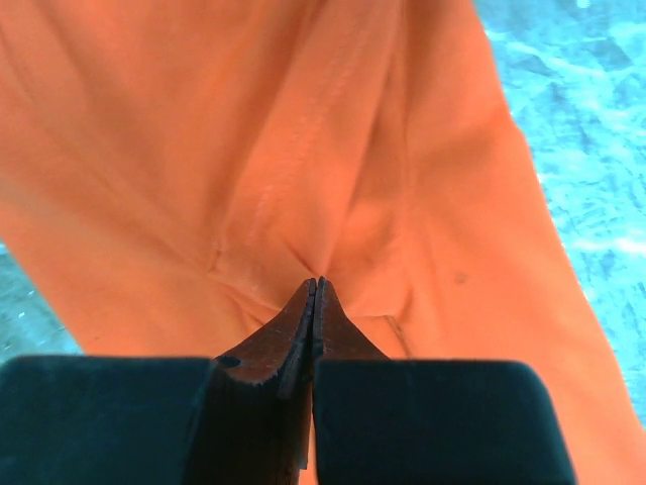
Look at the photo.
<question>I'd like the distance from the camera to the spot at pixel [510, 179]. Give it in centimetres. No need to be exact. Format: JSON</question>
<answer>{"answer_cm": 19}</answer>
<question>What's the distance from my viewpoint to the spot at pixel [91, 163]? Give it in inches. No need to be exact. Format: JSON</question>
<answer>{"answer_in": 7}</answer>
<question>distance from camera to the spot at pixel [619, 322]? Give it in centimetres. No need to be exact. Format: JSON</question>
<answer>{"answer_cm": 22}</answer>
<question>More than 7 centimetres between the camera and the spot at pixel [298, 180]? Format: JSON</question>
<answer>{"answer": true}</answer>
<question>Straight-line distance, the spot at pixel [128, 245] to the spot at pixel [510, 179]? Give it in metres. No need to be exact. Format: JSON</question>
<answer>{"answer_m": 0.18}</answer>
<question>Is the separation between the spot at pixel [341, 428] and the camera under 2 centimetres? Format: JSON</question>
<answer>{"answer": false}</answer>
